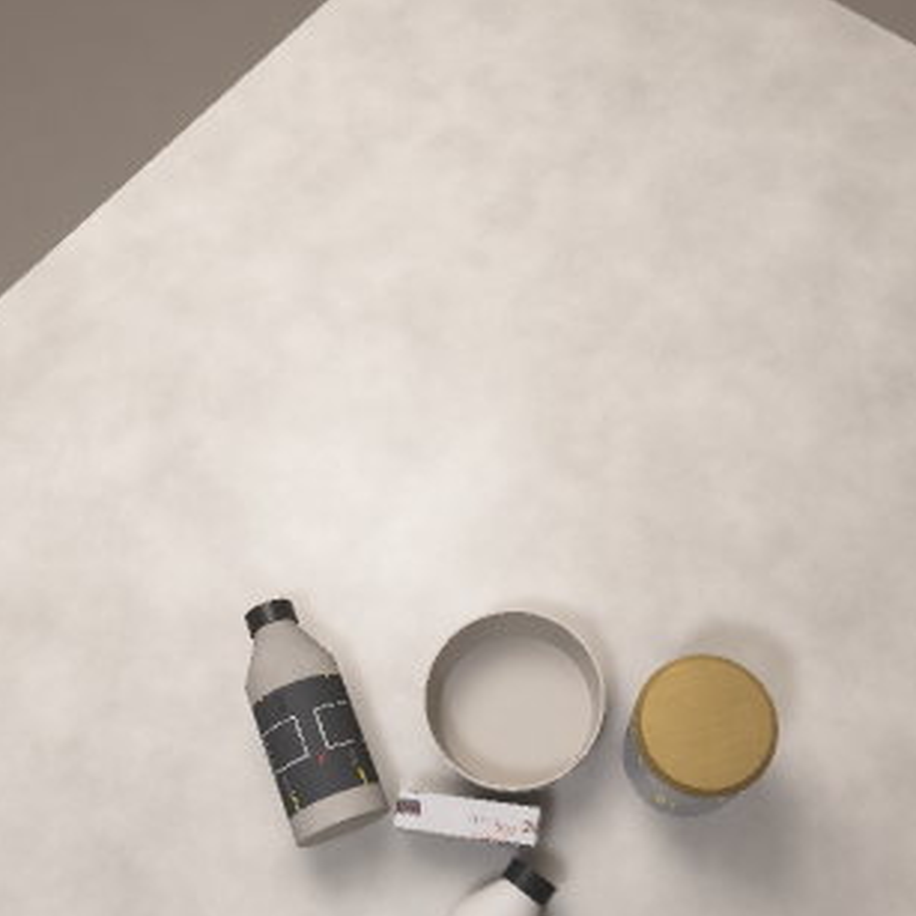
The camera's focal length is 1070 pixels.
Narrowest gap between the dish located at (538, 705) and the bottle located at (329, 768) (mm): 37
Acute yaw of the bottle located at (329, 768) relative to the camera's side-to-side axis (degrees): 68
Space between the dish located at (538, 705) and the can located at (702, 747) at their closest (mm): 15
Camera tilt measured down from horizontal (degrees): 65
